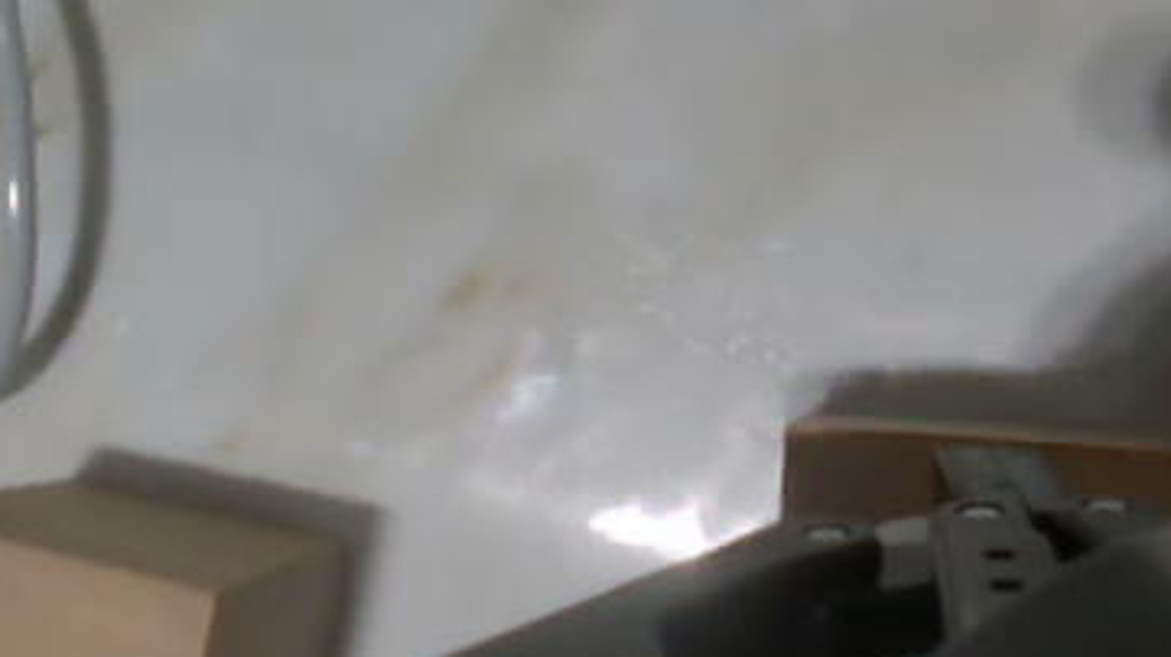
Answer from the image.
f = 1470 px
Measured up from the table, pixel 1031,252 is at zero centimetres.
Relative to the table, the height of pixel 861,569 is fifteen centimetres.
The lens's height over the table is twenty-nine centimetres.
